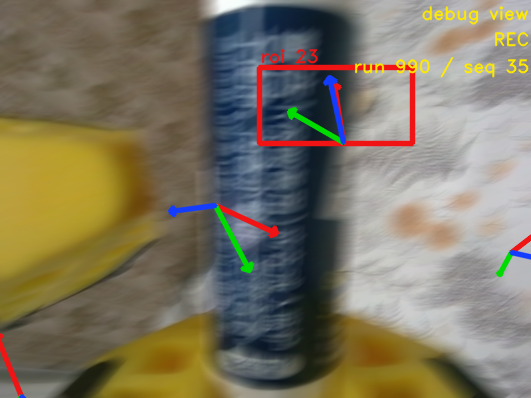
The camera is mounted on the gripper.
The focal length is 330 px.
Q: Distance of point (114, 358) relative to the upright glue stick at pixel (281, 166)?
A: 5.3 centimeters
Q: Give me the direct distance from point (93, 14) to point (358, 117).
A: 45.4 centimeters
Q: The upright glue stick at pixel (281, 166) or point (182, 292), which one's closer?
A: The upright glue stick at pixel (281, 166)
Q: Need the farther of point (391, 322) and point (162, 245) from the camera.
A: Point (162, 245)
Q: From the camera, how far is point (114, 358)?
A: 6.4 centimeters
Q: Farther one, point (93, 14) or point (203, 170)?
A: Point (203, 170)
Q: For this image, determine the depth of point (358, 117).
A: 48.1 centimeters
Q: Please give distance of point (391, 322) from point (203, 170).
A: 47.9 centimeters
